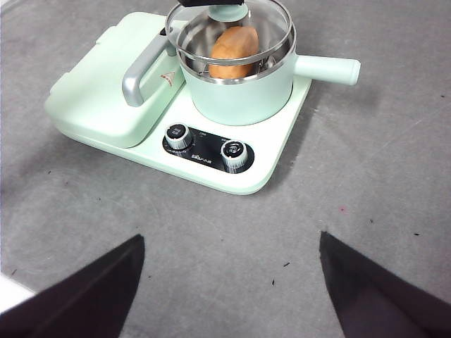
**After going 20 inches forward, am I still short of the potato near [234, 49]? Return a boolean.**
False

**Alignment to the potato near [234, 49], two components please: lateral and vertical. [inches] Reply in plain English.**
Jog 0.1 inches right and 2.6 inches up.

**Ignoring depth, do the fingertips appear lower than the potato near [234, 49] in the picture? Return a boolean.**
True.

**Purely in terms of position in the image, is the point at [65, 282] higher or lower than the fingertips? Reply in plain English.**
In the image, the point at [65, 282] appears lower than the fingertips.

